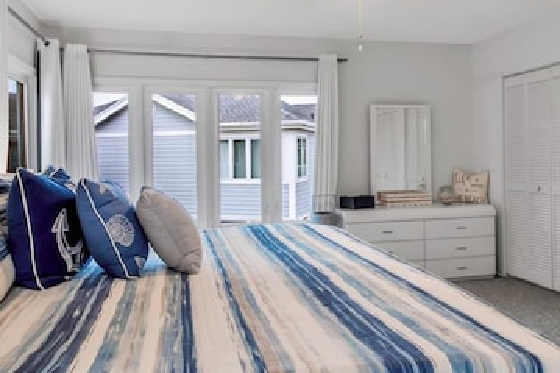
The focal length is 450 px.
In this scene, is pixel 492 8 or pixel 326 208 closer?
pixel 492 8

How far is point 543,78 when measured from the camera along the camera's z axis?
12.4 ft

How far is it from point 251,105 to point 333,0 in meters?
1.38

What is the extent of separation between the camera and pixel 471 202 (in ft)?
14.8

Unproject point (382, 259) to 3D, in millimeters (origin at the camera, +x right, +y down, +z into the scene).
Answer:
(461, 321, 1997)

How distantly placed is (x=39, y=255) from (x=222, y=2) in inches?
91.0

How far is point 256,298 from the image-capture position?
1.52m

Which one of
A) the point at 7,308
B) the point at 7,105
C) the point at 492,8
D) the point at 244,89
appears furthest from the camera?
the point at 244,89

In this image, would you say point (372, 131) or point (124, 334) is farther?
point (372, 131)

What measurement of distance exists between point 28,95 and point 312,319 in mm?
3187

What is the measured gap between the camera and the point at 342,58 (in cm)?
434

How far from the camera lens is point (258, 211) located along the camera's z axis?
4.36 metres

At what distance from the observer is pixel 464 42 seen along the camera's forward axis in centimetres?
455

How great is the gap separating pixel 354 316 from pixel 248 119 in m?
3.19

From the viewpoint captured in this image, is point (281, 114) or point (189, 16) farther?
point (281, 114)

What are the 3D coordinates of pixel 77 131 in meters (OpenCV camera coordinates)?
(-1.73, -0.48, 3.82)

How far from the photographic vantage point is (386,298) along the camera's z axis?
4.79 ft

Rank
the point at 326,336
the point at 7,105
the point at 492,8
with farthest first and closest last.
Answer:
1. the point at 492,8
2. the point at 7,105
3. the point at 326,336

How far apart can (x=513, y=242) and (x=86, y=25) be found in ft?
14.5

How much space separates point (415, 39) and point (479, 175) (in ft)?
5.01

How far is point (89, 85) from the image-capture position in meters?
3.84

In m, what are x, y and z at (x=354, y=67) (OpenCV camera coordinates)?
(0.76, -1.20, 4.41)

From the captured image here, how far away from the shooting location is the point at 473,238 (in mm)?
4285
